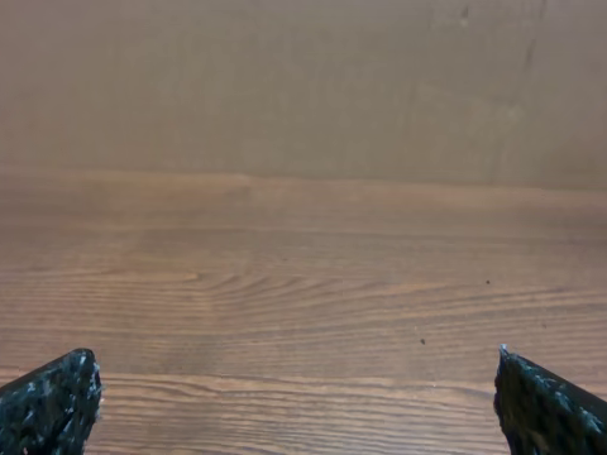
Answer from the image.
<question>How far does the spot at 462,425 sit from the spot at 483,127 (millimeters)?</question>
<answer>452 mm</answer>
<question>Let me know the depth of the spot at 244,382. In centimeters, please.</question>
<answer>29.3 cm</answer>
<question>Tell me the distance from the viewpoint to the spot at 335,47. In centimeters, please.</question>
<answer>54.1 cm</answer>
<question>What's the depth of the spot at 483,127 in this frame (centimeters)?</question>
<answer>59.3 cm</answer>
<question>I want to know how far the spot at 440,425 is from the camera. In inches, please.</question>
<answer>10.7 in</answer>
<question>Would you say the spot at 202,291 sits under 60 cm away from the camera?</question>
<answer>Yes</answer>
